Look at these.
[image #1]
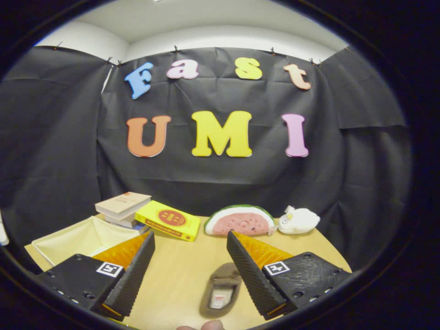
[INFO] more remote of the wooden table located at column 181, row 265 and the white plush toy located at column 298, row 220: the white plush toy
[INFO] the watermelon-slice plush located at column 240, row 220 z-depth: 550 millimeters
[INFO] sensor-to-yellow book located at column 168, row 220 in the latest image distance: 530 millimeters
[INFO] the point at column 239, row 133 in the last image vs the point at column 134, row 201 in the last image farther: the point at column 239, row 133 in the last image
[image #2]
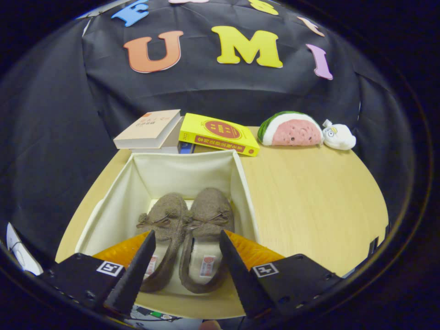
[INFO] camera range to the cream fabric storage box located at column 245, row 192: 176 millimeters
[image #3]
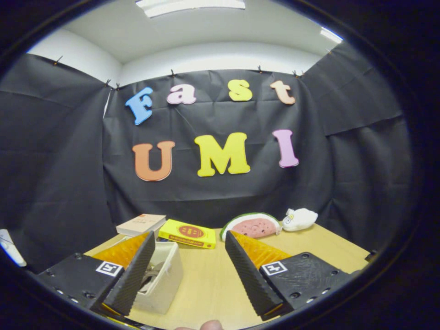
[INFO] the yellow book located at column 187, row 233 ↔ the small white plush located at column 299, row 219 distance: 569 millimeters
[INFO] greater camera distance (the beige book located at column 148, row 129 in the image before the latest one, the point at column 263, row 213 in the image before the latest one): the beige book located at column 148, row 129 in the image before the latest one
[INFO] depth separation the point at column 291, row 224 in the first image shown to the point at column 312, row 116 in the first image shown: 279 millimeters
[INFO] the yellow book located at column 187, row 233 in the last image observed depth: 593 millimeters
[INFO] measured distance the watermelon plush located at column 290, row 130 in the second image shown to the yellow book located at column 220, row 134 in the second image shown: 280 millimeters
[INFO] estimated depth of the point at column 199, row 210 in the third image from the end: 874 millimeters
